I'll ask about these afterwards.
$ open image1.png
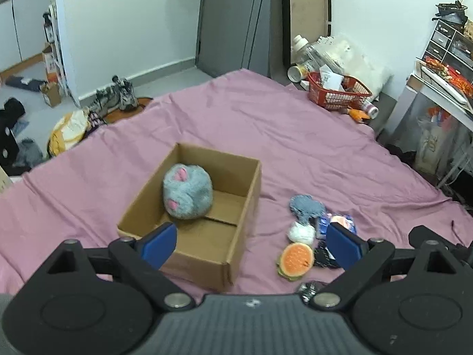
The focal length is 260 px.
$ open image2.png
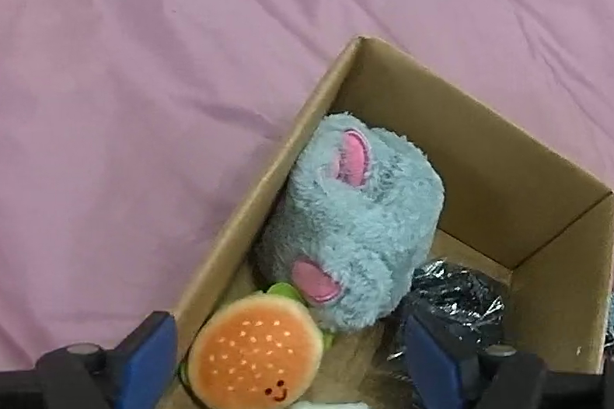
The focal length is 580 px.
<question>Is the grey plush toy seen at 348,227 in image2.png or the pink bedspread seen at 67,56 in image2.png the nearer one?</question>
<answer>grey plush toy</answer>
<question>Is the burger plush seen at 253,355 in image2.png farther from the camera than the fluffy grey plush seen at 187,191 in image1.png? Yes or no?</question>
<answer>no</answer>
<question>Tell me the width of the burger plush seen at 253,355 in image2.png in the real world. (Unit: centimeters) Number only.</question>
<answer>6.0</answer>
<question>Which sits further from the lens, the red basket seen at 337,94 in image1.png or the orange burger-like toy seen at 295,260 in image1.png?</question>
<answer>red basket</answer>
